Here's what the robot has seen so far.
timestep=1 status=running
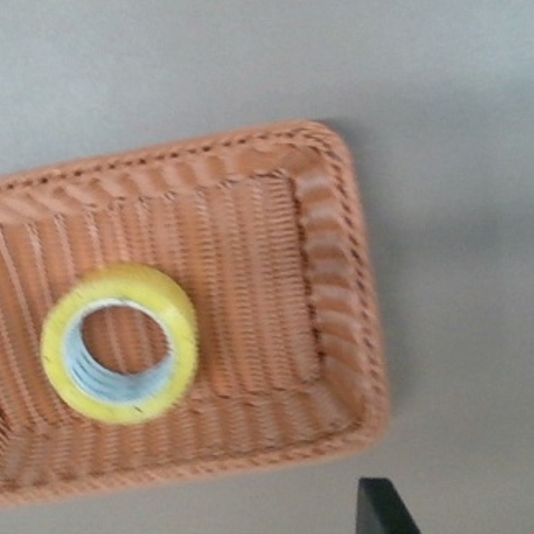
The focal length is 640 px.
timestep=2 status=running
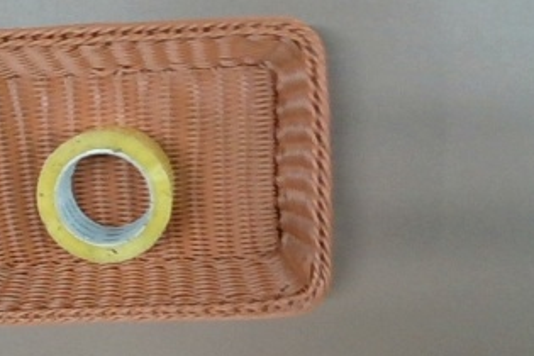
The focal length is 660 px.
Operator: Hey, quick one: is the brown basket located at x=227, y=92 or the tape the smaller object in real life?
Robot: the tape
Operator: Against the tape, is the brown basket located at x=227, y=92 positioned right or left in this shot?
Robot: right
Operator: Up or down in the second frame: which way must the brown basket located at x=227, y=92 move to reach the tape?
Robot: down
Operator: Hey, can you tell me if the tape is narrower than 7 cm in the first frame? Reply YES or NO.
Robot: NO
